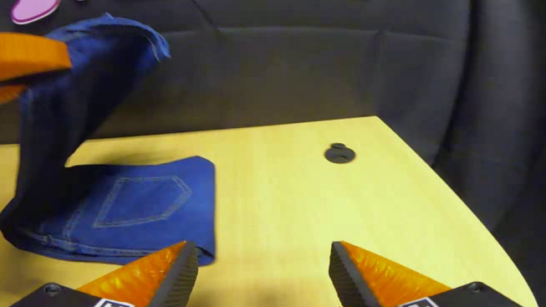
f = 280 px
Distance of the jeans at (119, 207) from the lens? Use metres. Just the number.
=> 0.313
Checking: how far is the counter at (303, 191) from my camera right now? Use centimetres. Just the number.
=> 36.5
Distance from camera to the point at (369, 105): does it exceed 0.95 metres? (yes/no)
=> no
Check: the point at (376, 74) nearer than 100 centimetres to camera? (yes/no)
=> yes
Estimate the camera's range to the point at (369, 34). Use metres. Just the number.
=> 0.412
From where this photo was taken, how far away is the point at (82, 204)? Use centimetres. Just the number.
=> 30.8
